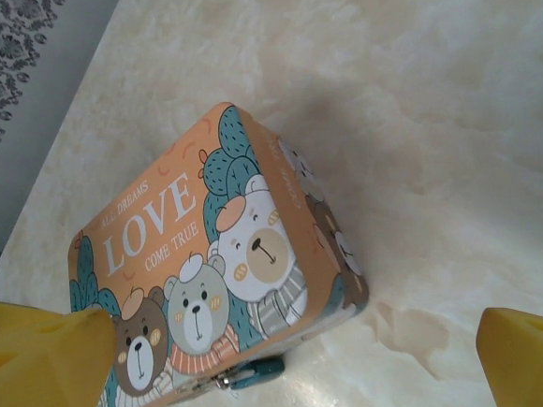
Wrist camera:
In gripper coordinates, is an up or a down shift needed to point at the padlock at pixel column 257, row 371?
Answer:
down
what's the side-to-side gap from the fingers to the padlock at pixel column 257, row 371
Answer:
left 2.1 cm
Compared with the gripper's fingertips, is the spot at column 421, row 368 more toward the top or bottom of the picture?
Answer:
bottom
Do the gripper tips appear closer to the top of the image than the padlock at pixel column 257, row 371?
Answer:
yes
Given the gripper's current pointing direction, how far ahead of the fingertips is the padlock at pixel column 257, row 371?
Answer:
7.6 cm
